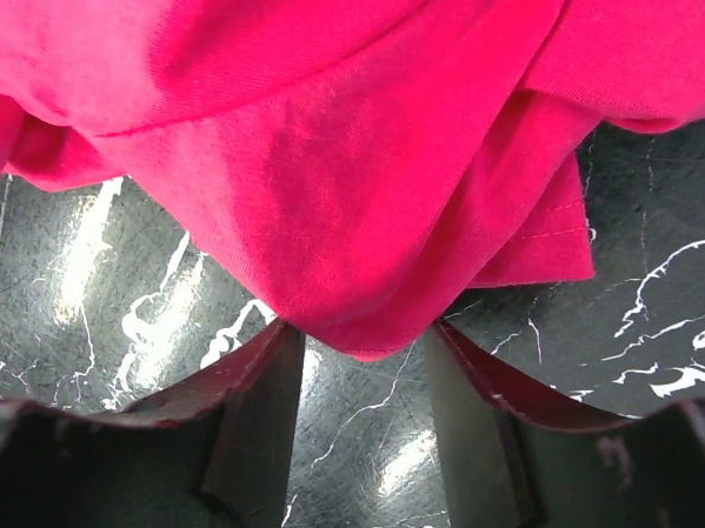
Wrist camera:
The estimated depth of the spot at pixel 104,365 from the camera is 22.0 cm.
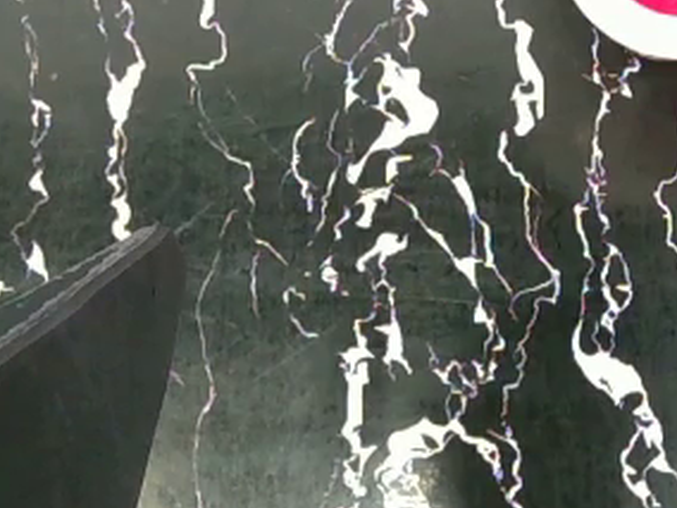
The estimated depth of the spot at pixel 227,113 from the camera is 41.1 cm.
